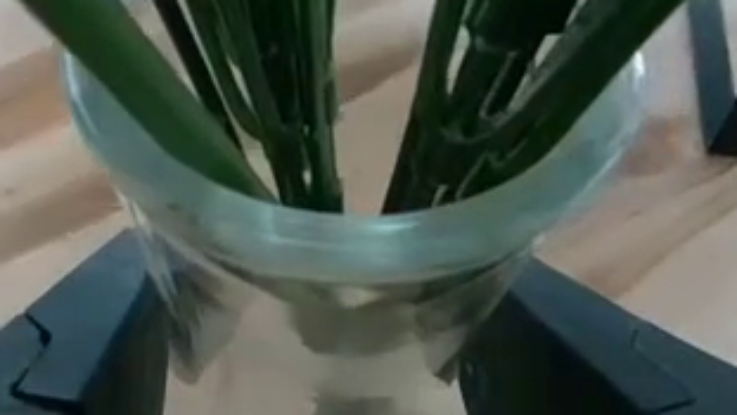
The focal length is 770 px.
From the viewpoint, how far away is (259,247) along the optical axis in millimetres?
64

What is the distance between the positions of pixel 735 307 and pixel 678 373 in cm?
18.6

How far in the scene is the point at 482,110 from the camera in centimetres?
7.3

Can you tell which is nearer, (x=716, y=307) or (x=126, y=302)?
(x=126, y=302)

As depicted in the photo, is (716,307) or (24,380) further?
(716,307)

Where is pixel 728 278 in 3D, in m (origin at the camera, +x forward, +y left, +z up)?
(0.246, -0.103, -0.020)

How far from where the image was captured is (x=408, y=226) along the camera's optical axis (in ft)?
0.216

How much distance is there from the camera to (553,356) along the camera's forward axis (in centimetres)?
7.9

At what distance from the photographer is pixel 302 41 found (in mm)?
71

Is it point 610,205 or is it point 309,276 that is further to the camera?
point 610,205

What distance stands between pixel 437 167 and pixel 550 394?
2.4 cm

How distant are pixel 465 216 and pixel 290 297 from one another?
17mm

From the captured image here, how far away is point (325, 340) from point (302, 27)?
0.101 ft

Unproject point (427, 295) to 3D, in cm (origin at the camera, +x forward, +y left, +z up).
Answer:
(7.2, -0.5, -0.8)

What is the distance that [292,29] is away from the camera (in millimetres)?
70

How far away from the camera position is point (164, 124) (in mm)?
64

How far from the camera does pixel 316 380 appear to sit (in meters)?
0.086
